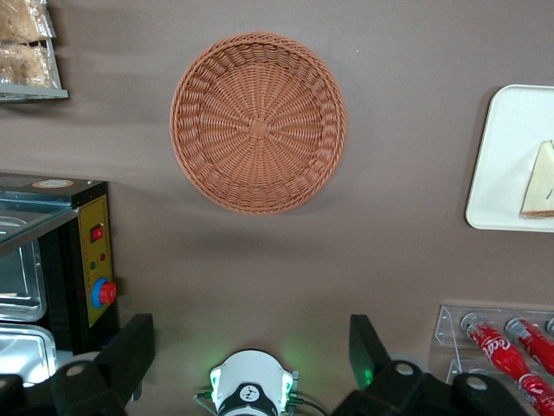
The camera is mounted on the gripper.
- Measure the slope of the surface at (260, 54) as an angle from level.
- 56°
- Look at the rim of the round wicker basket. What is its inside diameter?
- 0.274 meters
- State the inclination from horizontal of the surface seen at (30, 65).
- 12°
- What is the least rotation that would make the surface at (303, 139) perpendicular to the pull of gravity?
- 1°
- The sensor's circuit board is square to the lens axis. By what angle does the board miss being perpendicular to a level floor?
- 73°
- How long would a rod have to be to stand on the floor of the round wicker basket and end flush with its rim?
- 0.044 meters
